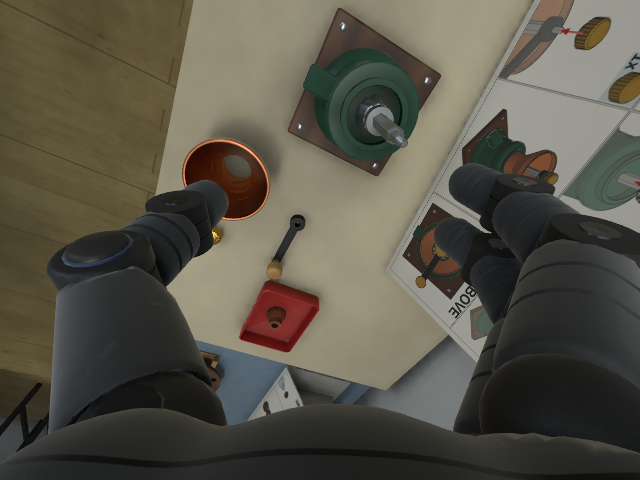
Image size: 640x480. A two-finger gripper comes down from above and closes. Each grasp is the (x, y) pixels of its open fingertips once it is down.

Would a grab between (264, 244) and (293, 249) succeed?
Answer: No

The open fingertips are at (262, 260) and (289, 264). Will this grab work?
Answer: Yes

